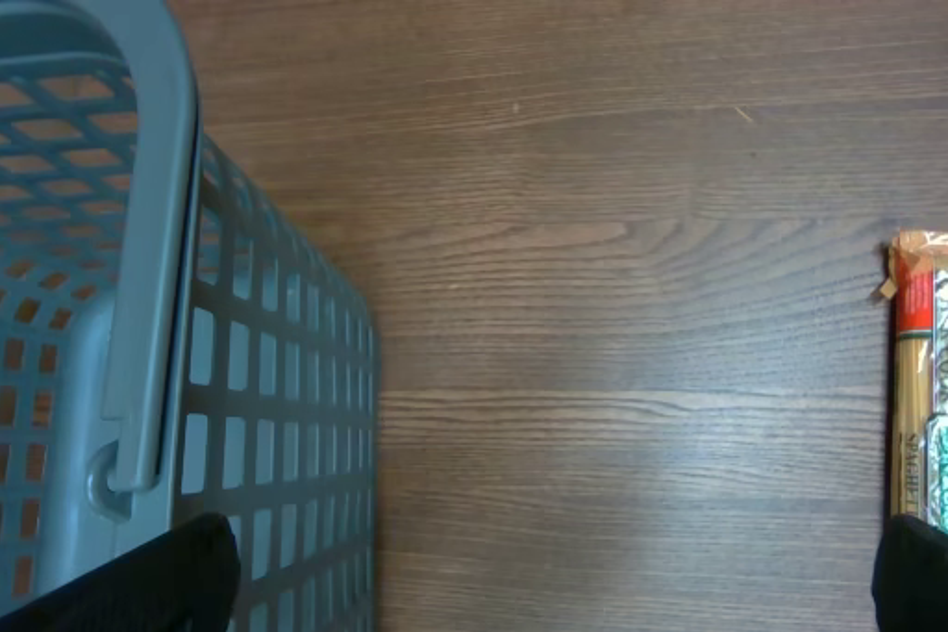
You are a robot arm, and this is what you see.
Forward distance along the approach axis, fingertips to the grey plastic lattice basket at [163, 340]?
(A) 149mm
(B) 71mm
B
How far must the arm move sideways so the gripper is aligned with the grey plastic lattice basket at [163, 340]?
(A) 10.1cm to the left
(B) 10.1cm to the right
A
